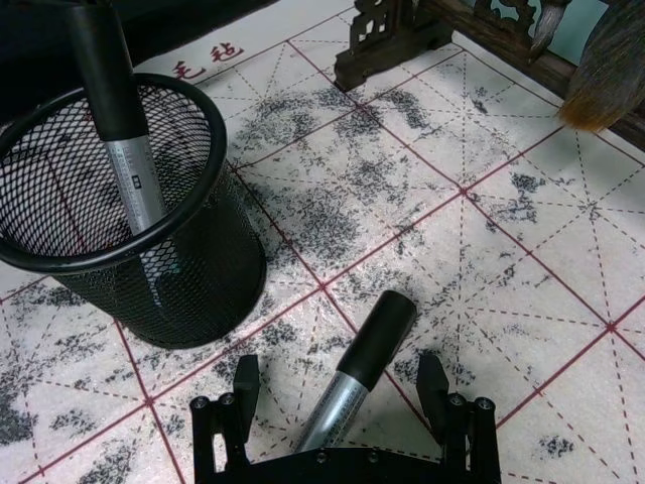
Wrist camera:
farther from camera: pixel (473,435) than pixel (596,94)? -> Nope
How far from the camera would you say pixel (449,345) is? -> About 190 mm from the camera.
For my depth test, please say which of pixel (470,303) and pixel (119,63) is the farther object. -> Probably pixel (470,303).
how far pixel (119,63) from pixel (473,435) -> I'd say 170 mm.
